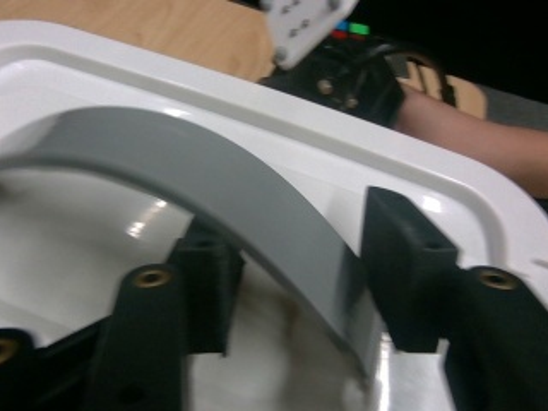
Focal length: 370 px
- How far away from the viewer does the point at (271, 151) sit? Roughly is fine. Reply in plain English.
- Approximately 15 cm.
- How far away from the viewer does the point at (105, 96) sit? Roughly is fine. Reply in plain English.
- Approximately 15 cm.
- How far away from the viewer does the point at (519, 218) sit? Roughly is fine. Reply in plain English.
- Approximately 14 cm.
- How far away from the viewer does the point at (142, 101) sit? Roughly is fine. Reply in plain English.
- Approximately 16 cm.
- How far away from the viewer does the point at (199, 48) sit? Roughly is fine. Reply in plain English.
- Approximately 37 cm.
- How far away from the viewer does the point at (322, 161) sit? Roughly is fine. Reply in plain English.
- Approximately 15 cm.
